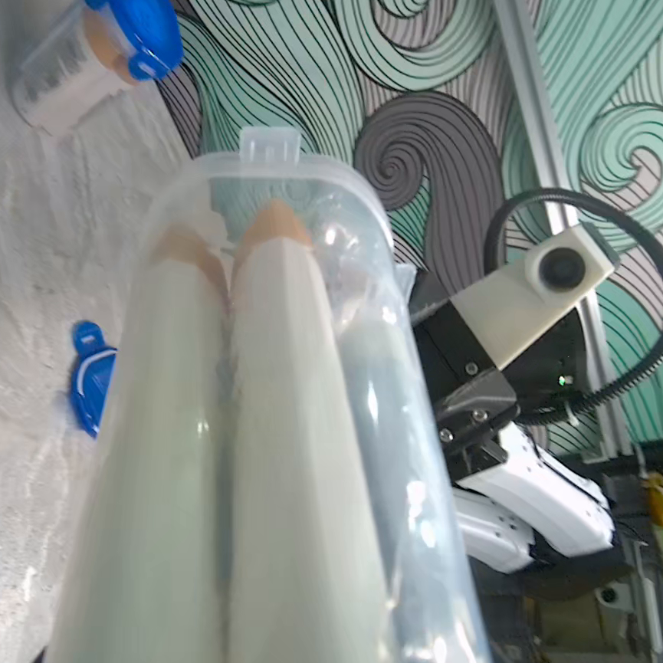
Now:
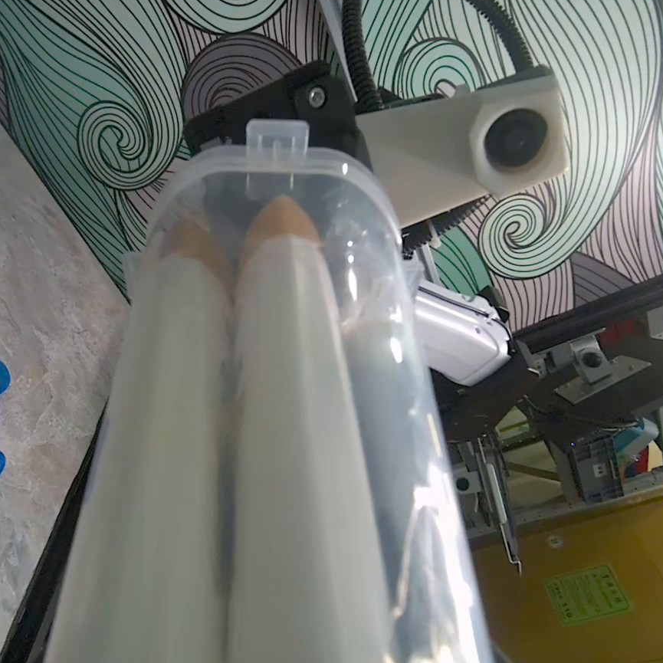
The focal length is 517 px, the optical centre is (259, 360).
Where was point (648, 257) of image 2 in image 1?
out of view
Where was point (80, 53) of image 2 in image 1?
[267, 103]
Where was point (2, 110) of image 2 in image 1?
[194, 149]
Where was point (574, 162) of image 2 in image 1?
out of view
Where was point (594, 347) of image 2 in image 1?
out of view
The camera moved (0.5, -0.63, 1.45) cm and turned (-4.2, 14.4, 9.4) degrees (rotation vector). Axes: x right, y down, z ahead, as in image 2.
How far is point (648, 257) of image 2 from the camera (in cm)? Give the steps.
Same point in image 1: out of view, so can't triangulate
Depth by eye: about 76.9 cm
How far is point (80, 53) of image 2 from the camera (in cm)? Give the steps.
Same point in image 1: (267, 103)
Lens distortion: small, but non-square pixels can throw off triangulation
Depth by eye: about 64.8 cm
